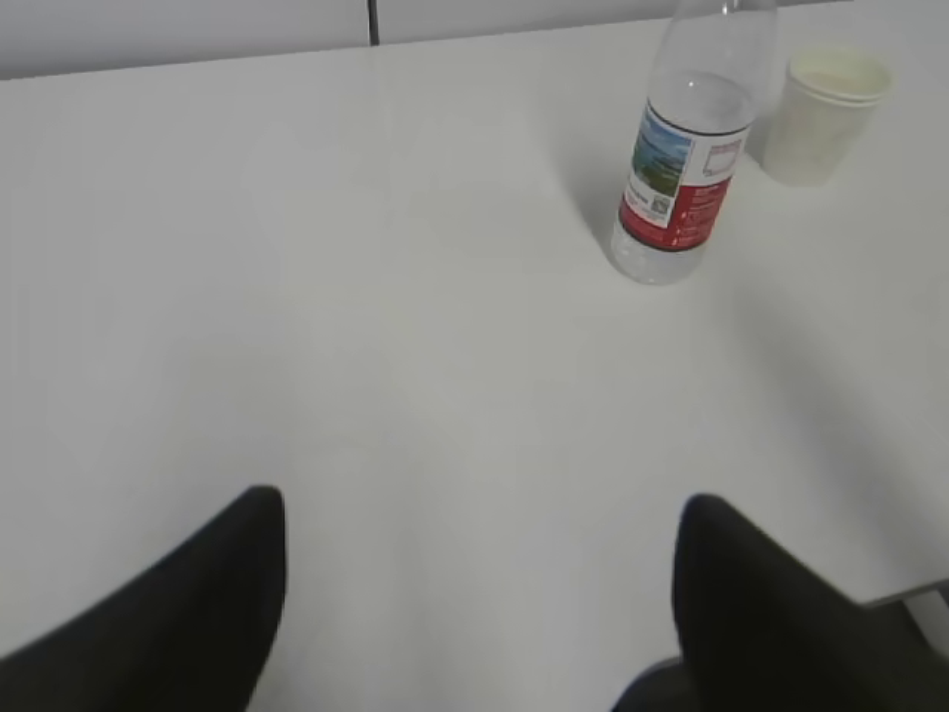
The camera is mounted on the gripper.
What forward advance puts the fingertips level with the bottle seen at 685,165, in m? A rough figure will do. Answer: 0.31 metres
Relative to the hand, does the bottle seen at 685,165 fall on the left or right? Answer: Right
